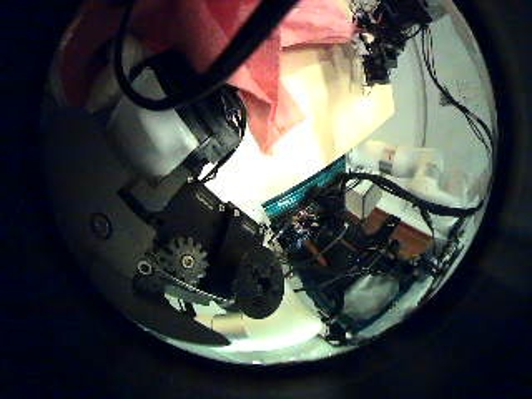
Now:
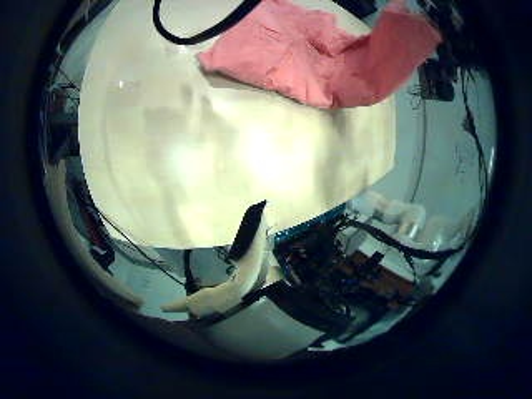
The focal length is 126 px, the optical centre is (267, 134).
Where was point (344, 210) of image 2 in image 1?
[345, 165]
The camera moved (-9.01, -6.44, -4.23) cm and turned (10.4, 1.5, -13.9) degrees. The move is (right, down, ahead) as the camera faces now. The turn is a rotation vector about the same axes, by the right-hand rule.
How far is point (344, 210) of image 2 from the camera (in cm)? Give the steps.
Same point in image 1: (345, 165)
Lens distortion: too large to triangulate
Estimated depth ~ 42.1 cm
